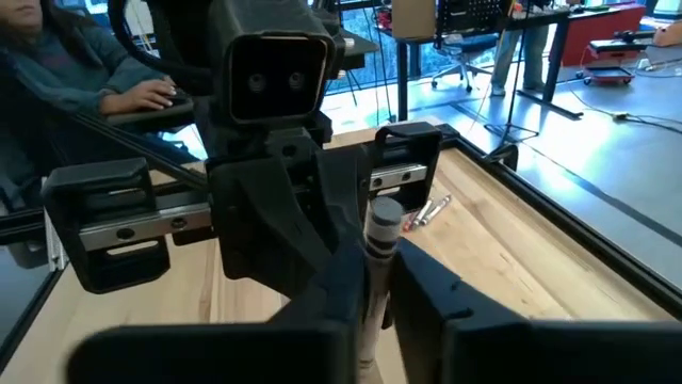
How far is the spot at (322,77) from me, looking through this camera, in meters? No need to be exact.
Its depth is about 0.16 m.
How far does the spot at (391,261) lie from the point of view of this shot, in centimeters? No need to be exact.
9 cm.
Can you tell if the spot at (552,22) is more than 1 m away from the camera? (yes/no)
yes
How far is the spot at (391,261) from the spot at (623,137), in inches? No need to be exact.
Best guess: 125 in.
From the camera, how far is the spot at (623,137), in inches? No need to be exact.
Close to 99 in.
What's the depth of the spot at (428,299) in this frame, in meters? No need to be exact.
0.07 m from the camera.
